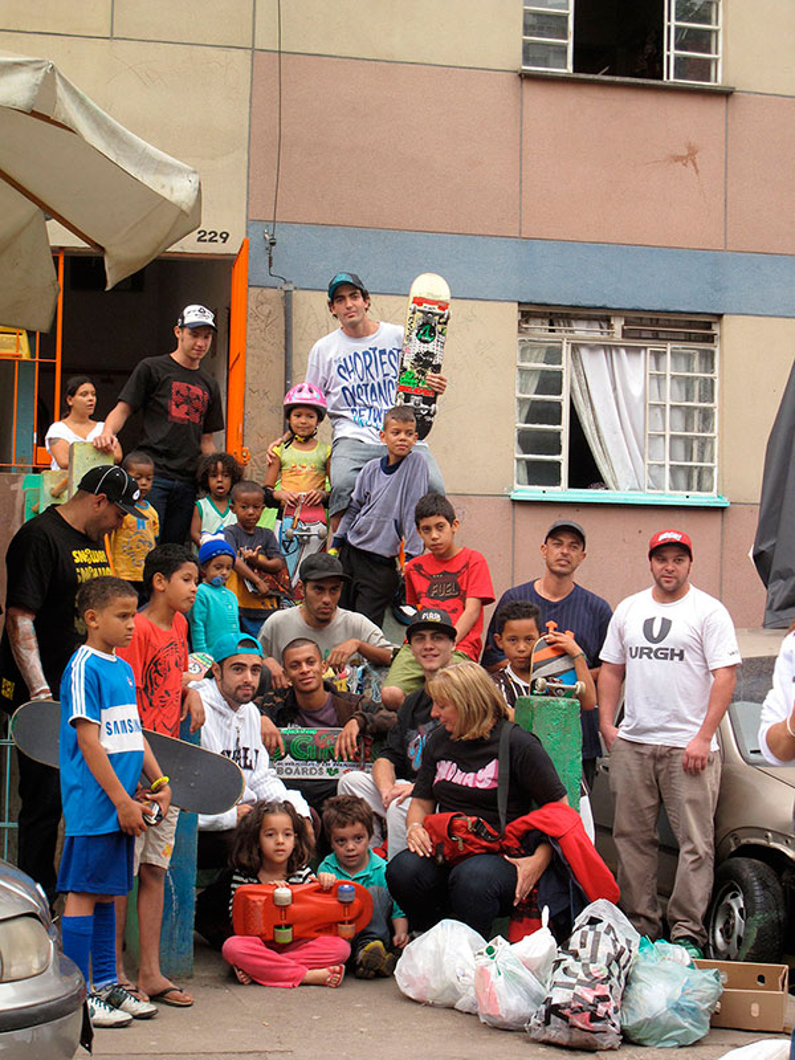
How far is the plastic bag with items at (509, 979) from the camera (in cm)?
583.6
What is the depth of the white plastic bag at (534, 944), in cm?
589.8
